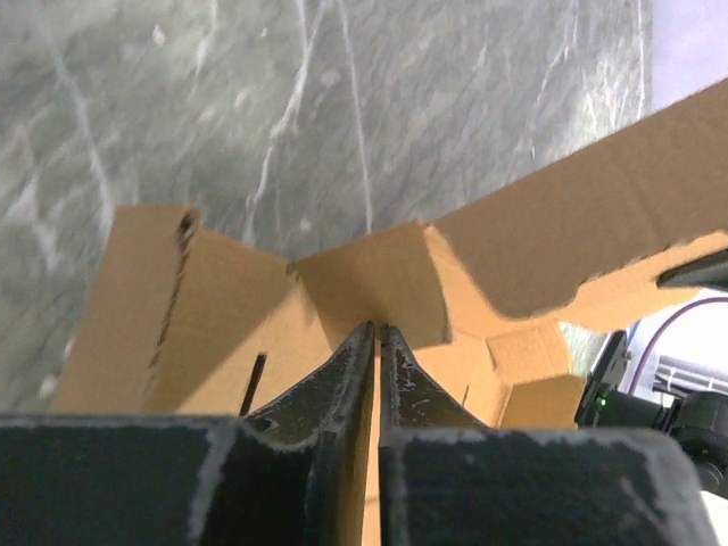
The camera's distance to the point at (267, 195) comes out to 172 mm.
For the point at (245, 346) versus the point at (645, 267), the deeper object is the point at (645, 267).
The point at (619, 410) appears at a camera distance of 471 mm.
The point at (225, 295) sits 138 mm from the camera.
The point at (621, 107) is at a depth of 419 mm.
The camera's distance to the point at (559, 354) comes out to 288 mm.
